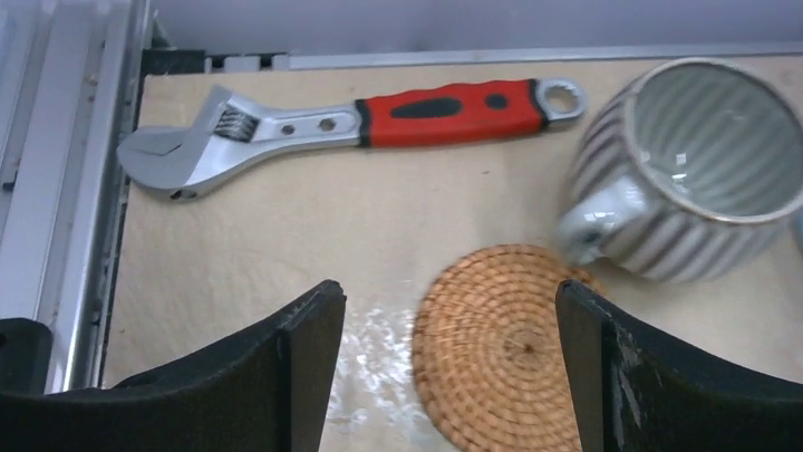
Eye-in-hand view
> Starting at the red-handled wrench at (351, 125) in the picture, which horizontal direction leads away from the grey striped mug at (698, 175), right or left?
left
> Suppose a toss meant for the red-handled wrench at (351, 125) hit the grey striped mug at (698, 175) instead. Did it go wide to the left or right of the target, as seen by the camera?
right
